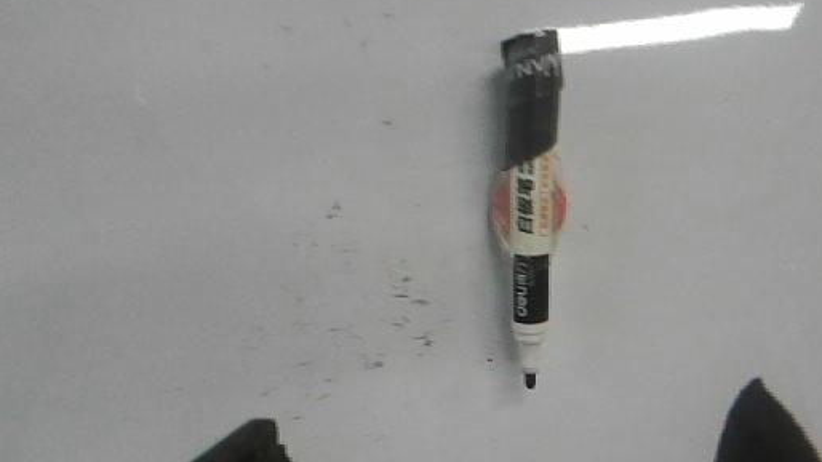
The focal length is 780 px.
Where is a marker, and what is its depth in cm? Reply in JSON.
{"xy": [530, 205], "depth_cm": 28.9}
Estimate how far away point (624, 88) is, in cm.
30.6
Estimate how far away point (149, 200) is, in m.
0.307
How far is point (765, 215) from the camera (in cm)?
32.3
